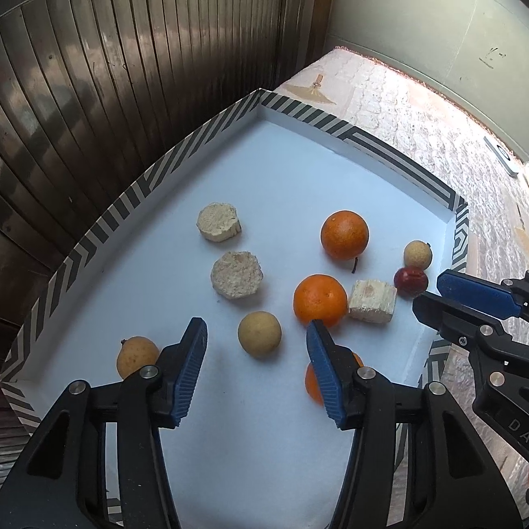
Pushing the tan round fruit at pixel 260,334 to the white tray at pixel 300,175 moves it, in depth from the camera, farther
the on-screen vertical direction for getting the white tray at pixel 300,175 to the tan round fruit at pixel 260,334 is down
